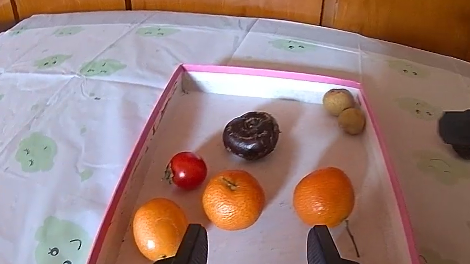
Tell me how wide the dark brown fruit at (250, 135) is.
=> 44 millimeters.
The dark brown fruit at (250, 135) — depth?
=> 244 millimeters.
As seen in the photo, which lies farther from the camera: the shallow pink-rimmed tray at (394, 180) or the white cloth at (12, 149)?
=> The white cloth.
